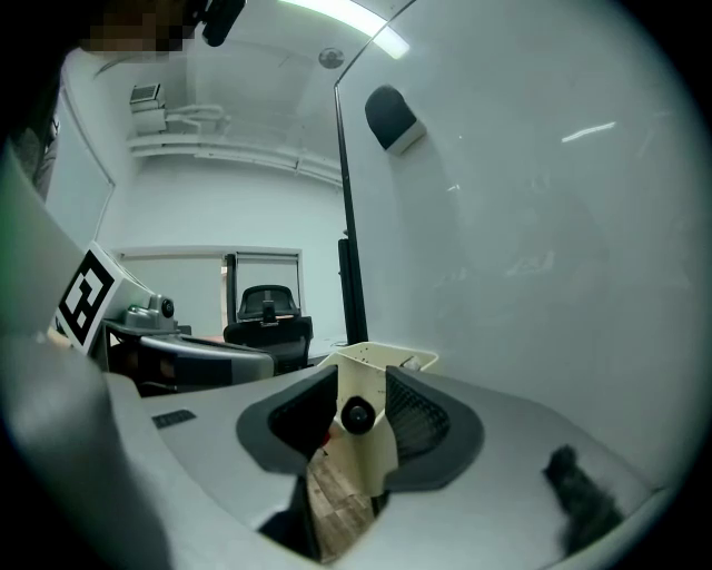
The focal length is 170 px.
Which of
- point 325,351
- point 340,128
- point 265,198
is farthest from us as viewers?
point 265,198

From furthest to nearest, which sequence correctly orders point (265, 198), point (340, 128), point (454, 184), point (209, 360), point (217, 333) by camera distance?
1. point (265, 198)
2. point (217, 333)
3. point (340, 128)
4. point (454, 184)
5. point (209, 360)

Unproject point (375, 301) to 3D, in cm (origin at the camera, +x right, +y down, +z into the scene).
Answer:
(2.2, 2.3, 22.3)

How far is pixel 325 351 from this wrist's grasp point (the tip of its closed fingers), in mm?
1259

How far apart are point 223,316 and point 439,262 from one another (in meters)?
2.062

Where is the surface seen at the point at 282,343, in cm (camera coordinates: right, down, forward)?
(-46.9, 36.0, 94.1)

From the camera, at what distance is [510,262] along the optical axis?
0.321 ft

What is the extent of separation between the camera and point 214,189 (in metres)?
1.413

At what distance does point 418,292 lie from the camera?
16.7 cm

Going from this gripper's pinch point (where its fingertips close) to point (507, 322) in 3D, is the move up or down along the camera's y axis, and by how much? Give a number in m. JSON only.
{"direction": "up", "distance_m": 0.025}

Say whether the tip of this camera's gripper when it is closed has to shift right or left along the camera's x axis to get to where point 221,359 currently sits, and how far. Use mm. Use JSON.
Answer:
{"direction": "left", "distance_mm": 87}

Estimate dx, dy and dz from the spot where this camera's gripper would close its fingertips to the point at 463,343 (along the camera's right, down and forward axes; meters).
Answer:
(0.097, -0.002, 0.021)

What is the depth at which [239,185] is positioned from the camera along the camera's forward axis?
5.171ft

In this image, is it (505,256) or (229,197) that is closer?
(505,256)

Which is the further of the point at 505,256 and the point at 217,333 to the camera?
the point at 217,333

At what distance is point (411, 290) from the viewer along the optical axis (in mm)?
175

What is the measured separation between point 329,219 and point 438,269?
7.506 feet

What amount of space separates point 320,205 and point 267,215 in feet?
2.404

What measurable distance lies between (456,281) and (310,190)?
96.34 inches

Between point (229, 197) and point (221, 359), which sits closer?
point (221, 359)

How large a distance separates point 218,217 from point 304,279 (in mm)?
1215

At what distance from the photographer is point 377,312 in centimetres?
22.0

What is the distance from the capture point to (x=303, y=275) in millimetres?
1941

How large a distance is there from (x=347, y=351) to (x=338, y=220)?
2306mm

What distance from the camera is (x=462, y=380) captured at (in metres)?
0.125

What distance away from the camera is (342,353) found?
0.684ft

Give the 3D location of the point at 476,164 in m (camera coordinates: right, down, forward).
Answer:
(0.101, -0.103, 0.108)
